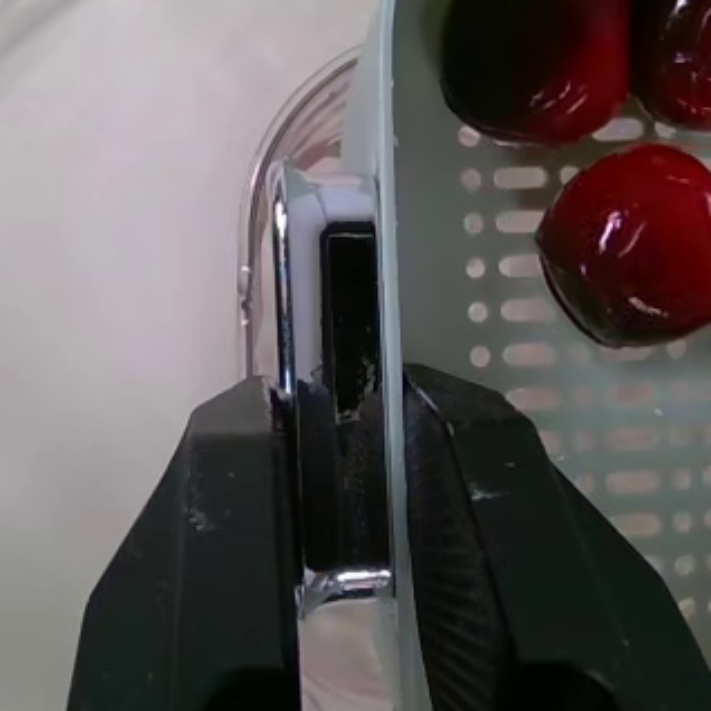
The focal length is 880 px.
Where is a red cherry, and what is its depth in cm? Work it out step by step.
Location: (535, 32)
Edge pixels: (441, 45), (627, 49)
Size in pixels = √((627 - 441)² + (49 - 45)²) = 186 px
Actual size ≈ 2.6 cm
Distance from the camera = focal length · actual size / size in pixels = 880 · 2.6 / 186 = 12.3 cm
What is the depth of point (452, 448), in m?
0.07
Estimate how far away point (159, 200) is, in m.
0.23
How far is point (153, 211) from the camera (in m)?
0.23
